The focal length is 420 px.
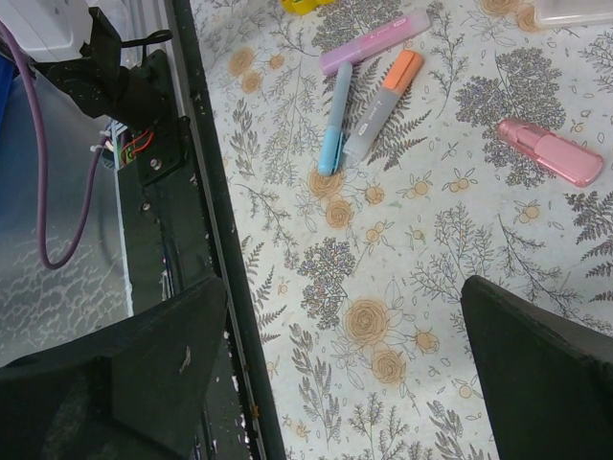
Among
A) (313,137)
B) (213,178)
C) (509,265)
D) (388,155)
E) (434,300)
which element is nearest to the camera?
(509,265)

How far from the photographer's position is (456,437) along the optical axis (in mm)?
300

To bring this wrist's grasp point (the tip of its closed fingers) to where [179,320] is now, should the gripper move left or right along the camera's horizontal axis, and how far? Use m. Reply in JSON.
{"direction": "left", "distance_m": 0.046}

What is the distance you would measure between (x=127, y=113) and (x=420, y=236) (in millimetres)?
386

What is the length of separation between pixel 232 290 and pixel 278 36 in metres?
0.30

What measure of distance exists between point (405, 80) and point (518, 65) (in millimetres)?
101

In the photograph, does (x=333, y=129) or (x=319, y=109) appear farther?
(x=319, y=109)

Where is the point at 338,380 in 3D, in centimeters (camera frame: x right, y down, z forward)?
(2.8, 13.1, 35.7)

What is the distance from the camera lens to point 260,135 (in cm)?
47.7

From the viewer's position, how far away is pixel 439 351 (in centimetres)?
32.2

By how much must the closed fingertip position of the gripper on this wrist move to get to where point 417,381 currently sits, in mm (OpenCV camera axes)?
(76, 102, 176)

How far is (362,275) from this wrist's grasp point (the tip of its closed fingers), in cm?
22.7

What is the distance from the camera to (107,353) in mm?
84

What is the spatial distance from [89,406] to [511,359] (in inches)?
3.66

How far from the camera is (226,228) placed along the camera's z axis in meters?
0.47

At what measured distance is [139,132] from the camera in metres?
0.56

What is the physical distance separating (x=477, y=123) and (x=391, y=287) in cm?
16.5

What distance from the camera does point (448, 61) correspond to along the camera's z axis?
38.4 cm

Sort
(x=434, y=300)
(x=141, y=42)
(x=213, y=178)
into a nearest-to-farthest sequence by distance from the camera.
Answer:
(x=434, y=300), (x=213, y=178), (x=141, y=42)

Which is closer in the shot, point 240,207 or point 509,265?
point 509,265

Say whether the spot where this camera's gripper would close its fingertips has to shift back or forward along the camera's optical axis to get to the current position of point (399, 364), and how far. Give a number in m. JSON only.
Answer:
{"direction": "forward", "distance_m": 0.186}

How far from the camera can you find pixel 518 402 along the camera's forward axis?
9.6 cm

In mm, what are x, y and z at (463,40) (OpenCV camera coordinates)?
(150, -181, 383)

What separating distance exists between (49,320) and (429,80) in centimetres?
55.2

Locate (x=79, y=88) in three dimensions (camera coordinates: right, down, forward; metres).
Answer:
(-0.240, -0.150, 0.464)

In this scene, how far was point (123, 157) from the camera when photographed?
58.1 cm

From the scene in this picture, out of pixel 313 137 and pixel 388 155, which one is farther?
pixel 313 137
